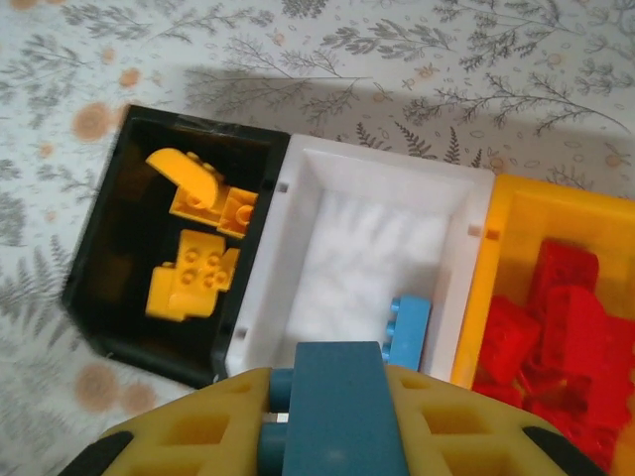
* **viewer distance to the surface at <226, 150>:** 0.268 m
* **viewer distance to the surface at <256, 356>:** 0.241 m
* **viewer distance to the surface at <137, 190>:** 0.281 m
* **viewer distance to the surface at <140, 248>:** 0.299 m
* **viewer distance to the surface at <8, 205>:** 0.362 m
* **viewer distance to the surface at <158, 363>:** 0.269 m
